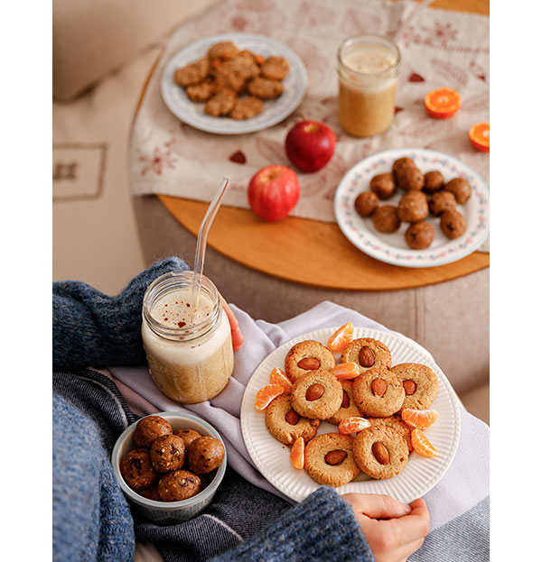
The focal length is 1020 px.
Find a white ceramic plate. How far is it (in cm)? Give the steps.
Location: (362, 483)
Endpoints: (241, 428), (458, 427)
Size in pixels = sqrt((458 - 241)^2 + (428 - 427)^2) = 217 px
Actual size ≈ 21.6 cm
Depth = focal length * actual size / size in pixels = 1020 * 21.6 / 217 = 101.5 cm
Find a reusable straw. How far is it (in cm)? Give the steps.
Location: (203, 239)
Endpoints: (194, 308), (222, 178)
Size in pixels = sqrt((222 - 194)^2 + (308 - 178)^2) = 133 px
Actual size ≈ 13.3 cm
Depth = focal length * actual size / size in pixels = 1020 * 13.3 / 133 = 102.0 cm
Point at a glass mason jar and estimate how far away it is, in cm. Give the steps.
Location: (186, 338)
Endpoints: (172, 272), (200, 401)
Size in pixels = sqrt((200 - 172)^2 + (401 - 272)^2) = 132 px
Actual size ≈ 13.6 cm
Depth = focal length * actual size / size in pixels = 1020 * 13.6 / 132 = 105.1 cm
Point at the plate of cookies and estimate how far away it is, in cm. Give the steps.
Location: (351, 414)
Endpoints: (241, 409), (460, 423)
Size in pixels = sqrt((460 - 241)^2 + (423 - 409)^2) = 219 px
Actual size ≈ 22.0 cm
Depth = focal length * actual size / size in pixels = 1020 * 22.0 / 219 = 102.5 cm
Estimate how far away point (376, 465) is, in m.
0.981
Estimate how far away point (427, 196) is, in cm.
138.0
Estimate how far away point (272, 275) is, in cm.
131.8
